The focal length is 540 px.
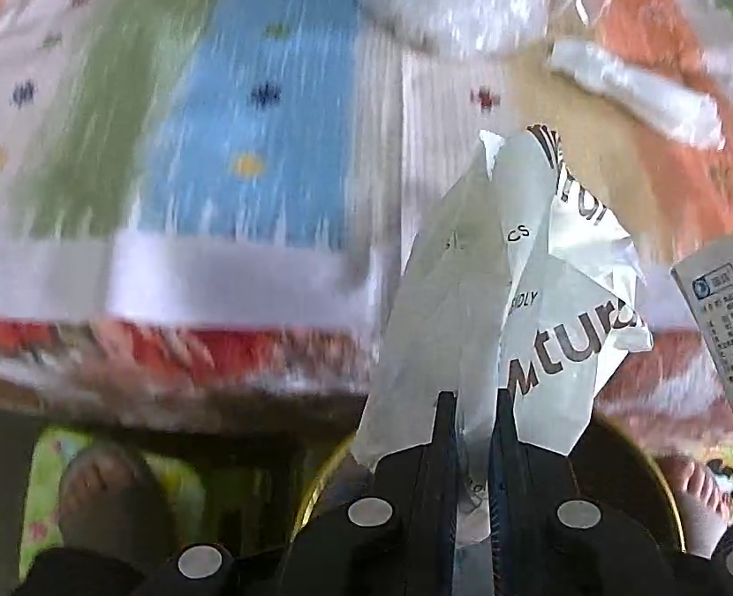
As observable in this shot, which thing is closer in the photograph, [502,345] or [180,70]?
[502,345]

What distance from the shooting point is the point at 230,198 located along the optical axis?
0.972 ft

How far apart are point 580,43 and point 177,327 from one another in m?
0.35

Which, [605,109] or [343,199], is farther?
[605,109]

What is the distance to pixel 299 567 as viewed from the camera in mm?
72

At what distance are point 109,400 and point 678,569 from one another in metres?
0.44

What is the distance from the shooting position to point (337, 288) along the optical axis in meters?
0.28

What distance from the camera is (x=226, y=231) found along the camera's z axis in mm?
288

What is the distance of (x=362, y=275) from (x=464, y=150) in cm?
10.4

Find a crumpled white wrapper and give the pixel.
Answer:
[534, 296]

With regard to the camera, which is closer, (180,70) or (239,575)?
(239,575)

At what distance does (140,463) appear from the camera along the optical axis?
525 mm

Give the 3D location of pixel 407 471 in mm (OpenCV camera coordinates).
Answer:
(7, 31, 94)

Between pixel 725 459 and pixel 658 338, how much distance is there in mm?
424

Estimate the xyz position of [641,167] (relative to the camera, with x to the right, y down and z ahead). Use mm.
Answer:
(185, -90, 328)

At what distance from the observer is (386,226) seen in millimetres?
296

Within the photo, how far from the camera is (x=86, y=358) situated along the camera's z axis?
1.016ft

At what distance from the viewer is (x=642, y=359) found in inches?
11.76

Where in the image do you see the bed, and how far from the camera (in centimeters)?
(65, 260), 28.3 centimeters
